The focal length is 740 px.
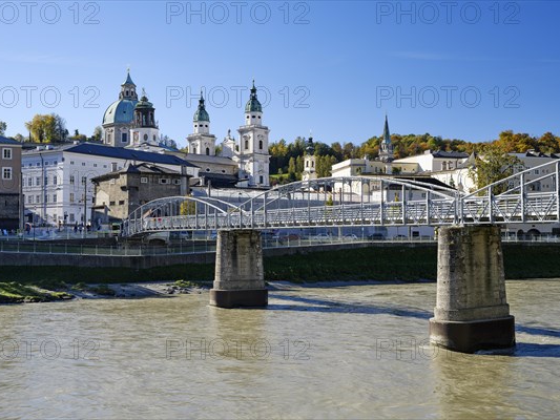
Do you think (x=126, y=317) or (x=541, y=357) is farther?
(x=126, y=317)

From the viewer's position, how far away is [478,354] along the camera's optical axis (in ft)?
89.2

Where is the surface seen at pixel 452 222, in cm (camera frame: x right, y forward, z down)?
(737, 3177, 52)

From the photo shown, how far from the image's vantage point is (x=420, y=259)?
6782 centimetres

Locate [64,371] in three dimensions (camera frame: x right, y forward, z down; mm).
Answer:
(-6986, 23898, 5231)

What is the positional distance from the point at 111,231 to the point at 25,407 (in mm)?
48312

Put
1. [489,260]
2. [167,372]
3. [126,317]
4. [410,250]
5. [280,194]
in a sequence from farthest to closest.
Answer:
[410,250]
[280,194]
[126,317]
[489,260]
[167,372]

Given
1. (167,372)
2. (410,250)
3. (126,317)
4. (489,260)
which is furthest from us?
(410,250)

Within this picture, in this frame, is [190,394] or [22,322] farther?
[22,322]

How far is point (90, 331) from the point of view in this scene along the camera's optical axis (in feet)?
104

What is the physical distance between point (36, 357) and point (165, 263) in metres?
29.2

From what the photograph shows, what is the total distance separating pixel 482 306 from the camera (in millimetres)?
28133

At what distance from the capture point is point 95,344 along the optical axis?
2844cm

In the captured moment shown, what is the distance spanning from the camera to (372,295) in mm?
48721

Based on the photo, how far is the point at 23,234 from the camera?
58.9 m

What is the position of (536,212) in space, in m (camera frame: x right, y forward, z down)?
(9.70, 28.16, 0.10)

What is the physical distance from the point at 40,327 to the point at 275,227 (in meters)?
15.6

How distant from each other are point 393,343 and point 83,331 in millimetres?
13128

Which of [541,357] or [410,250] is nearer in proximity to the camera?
[541,357]

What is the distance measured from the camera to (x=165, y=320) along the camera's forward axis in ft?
116

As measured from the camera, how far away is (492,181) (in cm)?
7640

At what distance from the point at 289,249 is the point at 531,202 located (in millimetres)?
34678

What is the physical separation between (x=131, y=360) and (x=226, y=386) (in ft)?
16.1
